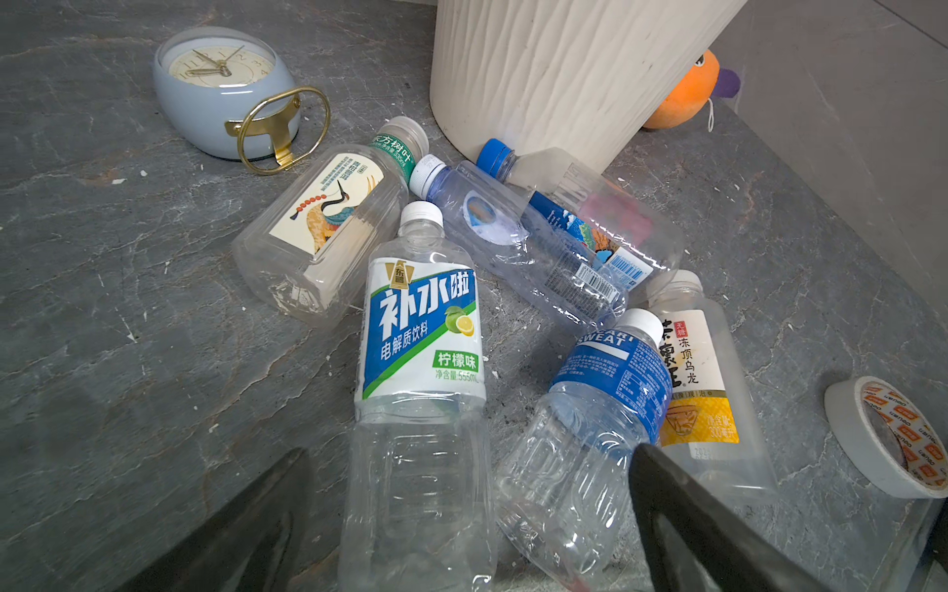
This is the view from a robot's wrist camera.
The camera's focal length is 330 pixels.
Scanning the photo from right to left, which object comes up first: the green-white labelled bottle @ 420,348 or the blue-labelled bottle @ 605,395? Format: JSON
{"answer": "the blue-labelled bottle"}
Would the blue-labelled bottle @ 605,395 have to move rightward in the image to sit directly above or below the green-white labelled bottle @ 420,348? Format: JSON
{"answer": "no"}
